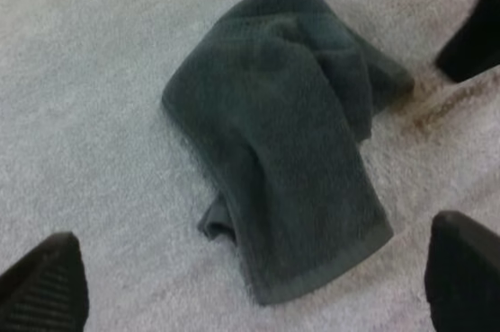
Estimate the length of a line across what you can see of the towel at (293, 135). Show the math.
Physical span ~ 21.4 cm
Endpoints: (212, 27), (378, 248)
Span in pixels = sqrt((378 - 212)**2 + (248 - 27)**2) = 276 px
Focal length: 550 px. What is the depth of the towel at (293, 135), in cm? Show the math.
Depth = focal length * physical span / span in pixels = 550 * 21.4 / 276 = 42.6 cm
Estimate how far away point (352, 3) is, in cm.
48.9
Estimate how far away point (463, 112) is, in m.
0.423
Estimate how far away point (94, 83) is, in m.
0.474
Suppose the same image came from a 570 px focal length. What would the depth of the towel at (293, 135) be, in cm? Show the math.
Depth = focal length * physical span / span in pixels = 570 * 21.4 / 276 = 44.2 cm
